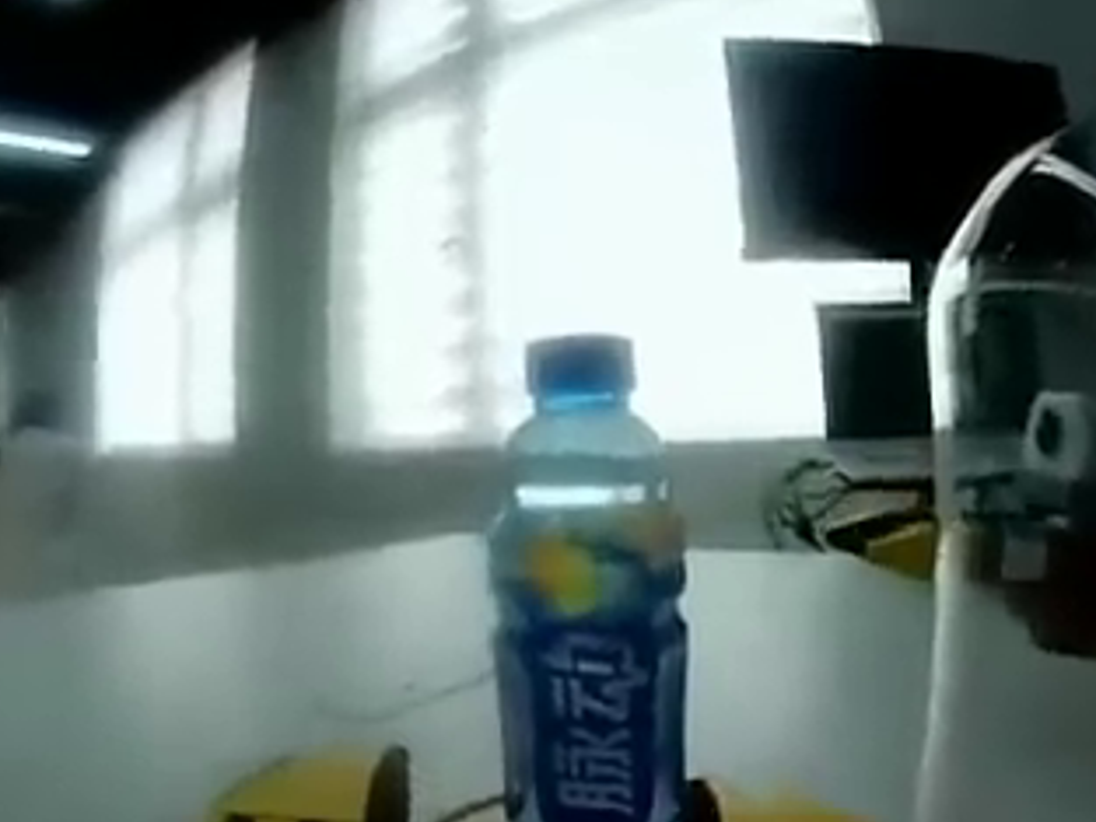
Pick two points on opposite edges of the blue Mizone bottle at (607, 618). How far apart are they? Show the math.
Real span: about 6.4 cm
Opposite edges: (497, 623), (682, 615)
Apparent span = sqrt((682 - 497)^2 + (623 - 615)^2) = 185 px
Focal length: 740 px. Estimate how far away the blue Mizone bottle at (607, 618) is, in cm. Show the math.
Depth = focal length * real span / apparent span = 740 * 6.4 / 185 = 25.6 cm
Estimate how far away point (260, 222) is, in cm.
260.3
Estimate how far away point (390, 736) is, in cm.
44.3
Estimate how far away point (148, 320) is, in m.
3.154
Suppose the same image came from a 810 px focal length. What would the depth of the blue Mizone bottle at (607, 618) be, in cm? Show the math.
Depth = focal length * real span / apparent span = 810 * 6.4 / 185 = 28.0 cm
